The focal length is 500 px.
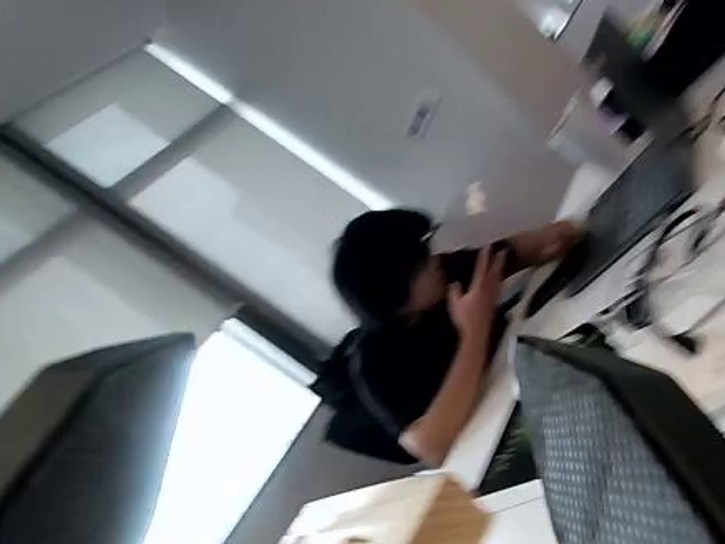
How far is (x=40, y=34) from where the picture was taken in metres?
2.186

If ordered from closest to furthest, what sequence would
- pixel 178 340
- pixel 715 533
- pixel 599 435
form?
1. pixel 715 533
2. pixel 599 435
3. pixel 178 340

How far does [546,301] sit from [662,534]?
38.94 inches

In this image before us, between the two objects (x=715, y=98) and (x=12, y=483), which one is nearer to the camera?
(x=12, y=483)

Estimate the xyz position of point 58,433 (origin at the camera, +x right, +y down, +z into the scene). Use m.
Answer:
(-0.038, 0.020, 0.060)

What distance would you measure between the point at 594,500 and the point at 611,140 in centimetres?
117.5

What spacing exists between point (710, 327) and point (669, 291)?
0.169 meters

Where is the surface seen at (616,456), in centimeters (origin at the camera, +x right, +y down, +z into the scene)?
(3.4, 2.5, 6.8)

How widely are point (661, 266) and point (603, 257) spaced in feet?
0.646

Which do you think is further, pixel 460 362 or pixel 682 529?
pixel 460 362

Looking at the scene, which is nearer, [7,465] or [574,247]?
[7,465]

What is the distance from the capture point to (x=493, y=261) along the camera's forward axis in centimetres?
96.6

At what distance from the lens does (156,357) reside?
0.082 meters

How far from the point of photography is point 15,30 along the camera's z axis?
81.37 inches

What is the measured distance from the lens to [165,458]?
0.087 metres

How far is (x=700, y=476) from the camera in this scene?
0.185 feet

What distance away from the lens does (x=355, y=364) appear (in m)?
1.224

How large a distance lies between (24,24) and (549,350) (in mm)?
2620

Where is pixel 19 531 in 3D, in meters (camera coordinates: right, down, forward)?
(-0.039, 0.029, 0.052)

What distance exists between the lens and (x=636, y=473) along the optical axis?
0.209 ft

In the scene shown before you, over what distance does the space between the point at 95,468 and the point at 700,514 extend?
0.244 feet

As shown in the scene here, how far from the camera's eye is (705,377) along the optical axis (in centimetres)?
41.5

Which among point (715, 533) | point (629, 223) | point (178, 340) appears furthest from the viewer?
point (629, 223)
